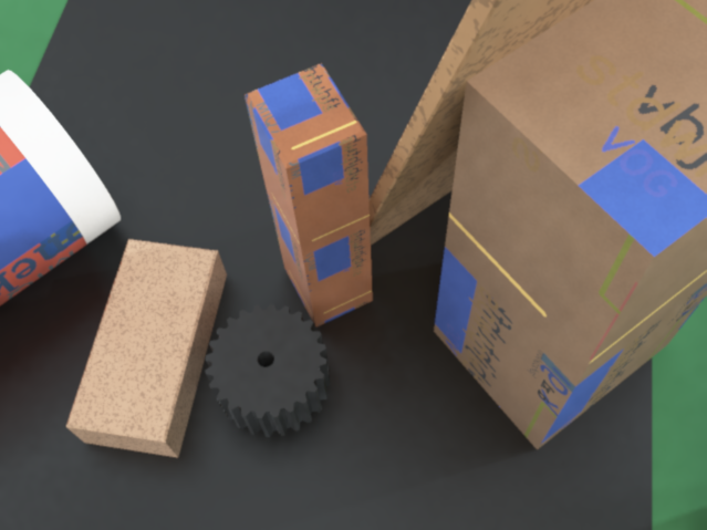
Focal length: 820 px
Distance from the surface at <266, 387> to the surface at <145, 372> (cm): 4 cm
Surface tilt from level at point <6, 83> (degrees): 20 deg
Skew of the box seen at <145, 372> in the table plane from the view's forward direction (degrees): 13 deg
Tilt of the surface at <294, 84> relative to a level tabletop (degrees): 0 deg
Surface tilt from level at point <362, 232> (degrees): 90 deg
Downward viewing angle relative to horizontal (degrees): 62 deg
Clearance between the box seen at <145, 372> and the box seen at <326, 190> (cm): 2 cm
